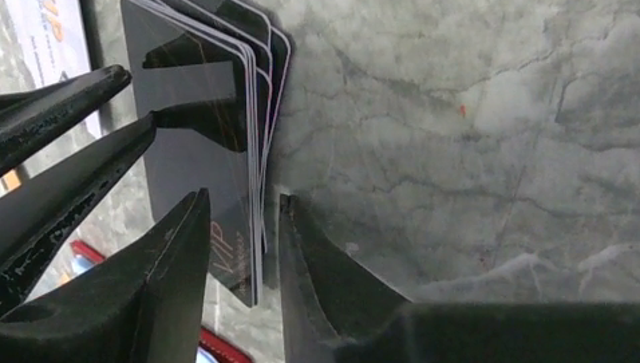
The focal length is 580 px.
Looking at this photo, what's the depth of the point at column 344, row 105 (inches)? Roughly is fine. It's 5 in away.
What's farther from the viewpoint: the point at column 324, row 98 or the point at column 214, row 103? The point at column 214, row 103 lies farther out.
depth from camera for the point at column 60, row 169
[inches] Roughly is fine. 6 in.
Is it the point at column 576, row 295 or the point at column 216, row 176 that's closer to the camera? The point at column 576, row 295 is closest.
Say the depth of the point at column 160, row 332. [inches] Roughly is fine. It's 3 in away.
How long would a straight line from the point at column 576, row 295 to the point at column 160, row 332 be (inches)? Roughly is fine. ~3 in
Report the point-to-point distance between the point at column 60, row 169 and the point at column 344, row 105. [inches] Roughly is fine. roughly 4 in
